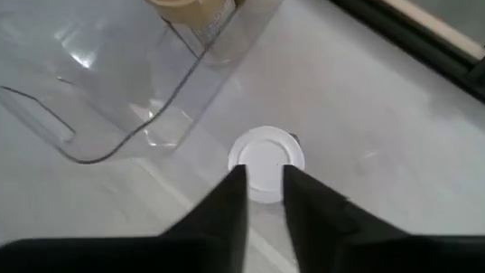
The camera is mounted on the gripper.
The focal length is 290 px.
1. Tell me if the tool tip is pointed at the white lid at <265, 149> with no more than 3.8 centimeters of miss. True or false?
True.
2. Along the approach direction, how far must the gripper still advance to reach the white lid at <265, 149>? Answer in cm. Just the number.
6.4
